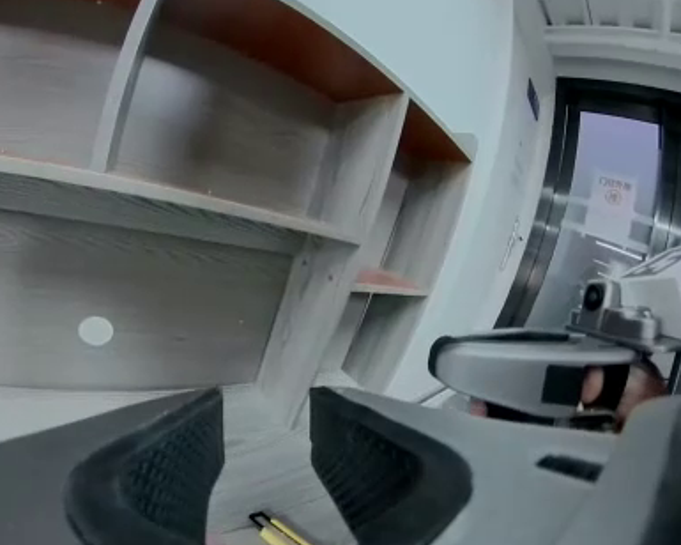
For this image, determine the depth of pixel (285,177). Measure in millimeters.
Pixel (285,177) sits about 392 millimeters away.

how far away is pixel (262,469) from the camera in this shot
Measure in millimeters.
It's about 317 millimeters away.

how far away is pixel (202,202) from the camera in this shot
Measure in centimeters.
It's about 20.0 centimeters away.

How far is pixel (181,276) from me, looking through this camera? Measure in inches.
Its depth is about 13.1 inches.

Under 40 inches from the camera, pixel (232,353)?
Yes.

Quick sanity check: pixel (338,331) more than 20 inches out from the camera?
Yes.

